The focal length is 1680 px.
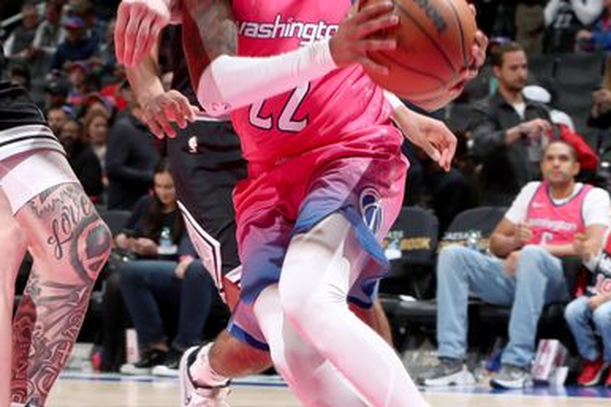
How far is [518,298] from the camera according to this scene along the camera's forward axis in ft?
31.7

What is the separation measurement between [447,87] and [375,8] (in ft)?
0.89

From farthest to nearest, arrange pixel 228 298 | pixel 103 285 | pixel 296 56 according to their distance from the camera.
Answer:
pixel 103 285, pixel 228 298, pixel 296 56

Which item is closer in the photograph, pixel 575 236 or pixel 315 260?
pixel 315 260

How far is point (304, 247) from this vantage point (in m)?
3.76

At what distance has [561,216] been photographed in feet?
32.5

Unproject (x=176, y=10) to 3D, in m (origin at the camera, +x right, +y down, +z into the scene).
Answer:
(-0.31, -0.47, 4.06)

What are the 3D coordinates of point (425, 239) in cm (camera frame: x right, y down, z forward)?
(75, 23, 1056)

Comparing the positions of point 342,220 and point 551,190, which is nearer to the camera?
point 342,220

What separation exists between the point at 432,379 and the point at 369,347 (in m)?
6.29

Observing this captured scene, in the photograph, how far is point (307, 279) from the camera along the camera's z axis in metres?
3.67

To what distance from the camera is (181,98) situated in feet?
12.6

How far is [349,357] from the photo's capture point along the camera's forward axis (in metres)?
3.58

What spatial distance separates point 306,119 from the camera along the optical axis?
13.2ft

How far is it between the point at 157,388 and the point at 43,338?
18.4 ft

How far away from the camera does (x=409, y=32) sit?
339cm

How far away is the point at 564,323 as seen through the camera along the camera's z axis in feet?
32.6

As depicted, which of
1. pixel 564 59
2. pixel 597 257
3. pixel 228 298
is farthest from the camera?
pixel 564 59

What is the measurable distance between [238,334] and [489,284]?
584 cm

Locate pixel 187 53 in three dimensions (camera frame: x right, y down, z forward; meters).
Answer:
(-0.29, -0.37, 4.07)

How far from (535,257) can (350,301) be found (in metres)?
5.62

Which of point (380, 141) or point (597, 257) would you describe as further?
point (597, 257)

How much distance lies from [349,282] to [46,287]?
30.4 inches
